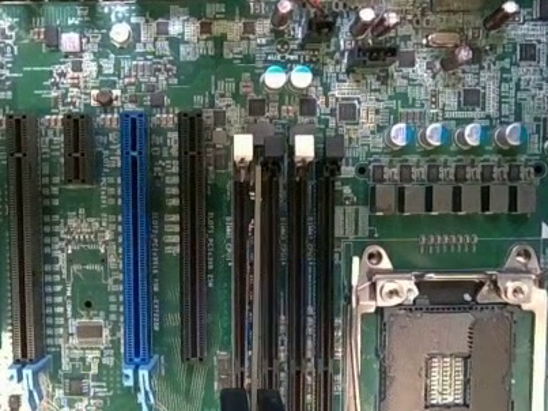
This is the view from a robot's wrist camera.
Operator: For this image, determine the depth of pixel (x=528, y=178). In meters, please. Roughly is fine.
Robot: 0.21
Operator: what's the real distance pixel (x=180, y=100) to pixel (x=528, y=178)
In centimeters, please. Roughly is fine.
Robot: 13
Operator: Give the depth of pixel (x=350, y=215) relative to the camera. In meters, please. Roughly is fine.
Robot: 0.20
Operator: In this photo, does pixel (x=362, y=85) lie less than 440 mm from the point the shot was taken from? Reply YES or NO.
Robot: YES
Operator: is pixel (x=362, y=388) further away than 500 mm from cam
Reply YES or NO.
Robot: NO
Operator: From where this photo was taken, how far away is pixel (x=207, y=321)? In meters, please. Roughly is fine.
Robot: 0.20
